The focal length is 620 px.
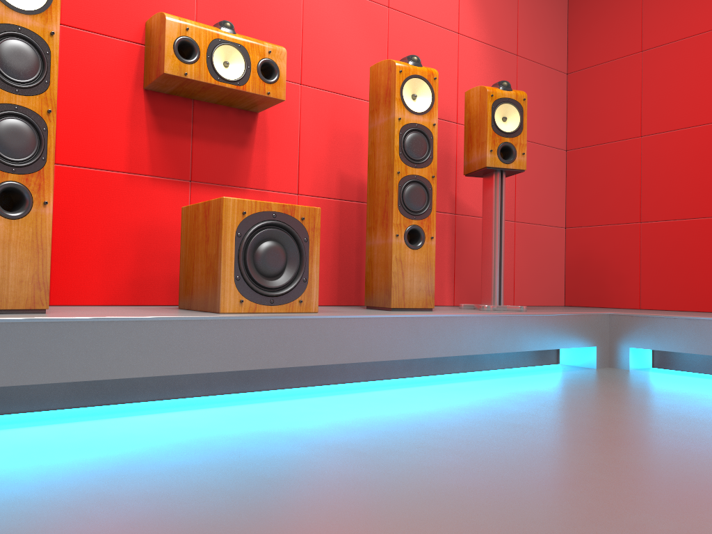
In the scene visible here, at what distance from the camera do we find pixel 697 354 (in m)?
2.70

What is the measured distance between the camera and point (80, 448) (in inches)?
49.2

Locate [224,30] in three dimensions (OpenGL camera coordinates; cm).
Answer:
(-50, 89, -233)

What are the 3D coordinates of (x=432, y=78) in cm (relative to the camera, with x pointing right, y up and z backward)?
(31, 77, -253)

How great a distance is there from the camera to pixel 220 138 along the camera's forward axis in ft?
8.36

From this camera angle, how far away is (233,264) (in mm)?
1911

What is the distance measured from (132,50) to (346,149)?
40.6 inches

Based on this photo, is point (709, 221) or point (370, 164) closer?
point (370, 164)

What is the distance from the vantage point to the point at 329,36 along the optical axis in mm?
2883

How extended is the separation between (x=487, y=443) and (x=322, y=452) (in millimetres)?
378

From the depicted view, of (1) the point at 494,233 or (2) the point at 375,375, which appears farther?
(1) the point at 494,233

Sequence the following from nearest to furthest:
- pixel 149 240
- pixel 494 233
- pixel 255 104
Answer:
1. pixel 149 240
2. pixel 255 104
3. pixel 494 233

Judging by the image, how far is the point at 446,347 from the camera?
86.9 inches

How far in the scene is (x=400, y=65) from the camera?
8.08 feet

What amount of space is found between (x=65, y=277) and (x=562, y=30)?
10.9 ft

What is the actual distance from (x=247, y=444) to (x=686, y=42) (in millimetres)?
3329

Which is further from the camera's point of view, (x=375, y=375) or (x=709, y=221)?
(x=709, y=221)

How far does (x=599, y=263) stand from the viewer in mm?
3752

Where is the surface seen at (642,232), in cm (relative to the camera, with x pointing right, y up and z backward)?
(165, 20, -354)

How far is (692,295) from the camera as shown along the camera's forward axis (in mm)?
3307

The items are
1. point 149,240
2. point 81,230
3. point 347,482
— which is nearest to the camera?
point 347,482

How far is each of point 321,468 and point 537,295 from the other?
2878mm

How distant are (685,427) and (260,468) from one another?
3.66 ft
